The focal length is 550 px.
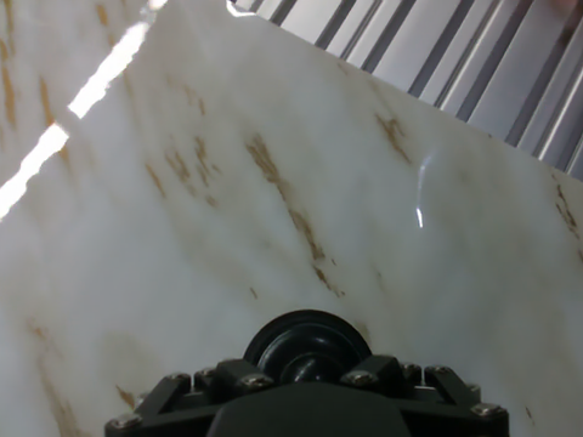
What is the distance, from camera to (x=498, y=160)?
390 millimetres

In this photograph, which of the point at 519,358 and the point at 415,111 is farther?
the point at 415,111

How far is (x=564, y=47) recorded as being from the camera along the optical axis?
0.415 meters

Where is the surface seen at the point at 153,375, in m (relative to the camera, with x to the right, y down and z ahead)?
(-0.088, 0.101, 0.358)

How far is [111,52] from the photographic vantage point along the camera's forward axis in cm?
41.2

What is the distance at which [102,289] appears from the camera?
1.216ft

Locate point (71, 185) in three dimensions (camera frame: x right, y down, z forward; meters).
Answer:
(-0.152, -0.023, 0.388)

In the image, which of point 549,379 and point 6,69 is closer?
point 549,379

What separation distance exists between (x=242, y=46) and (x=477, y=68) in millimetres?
179

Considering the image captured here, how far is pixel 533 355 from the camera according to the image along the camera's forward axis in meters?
0.358

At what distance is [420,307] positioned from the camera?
366 mm

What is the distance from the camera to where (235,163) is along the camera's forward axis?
0.391 meters

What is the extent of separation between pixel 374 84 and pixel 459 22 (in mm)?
87

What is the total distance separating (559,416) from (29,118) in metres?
0.412

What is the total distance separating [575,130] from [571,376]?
177 mm

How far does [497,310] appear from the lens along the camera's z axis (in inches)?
14.36

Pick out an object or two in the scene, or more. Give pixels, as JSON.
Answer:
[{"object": "round black lid", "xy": [306, 344]}]

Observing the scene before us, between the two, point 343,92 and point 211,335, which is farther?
point 343,92
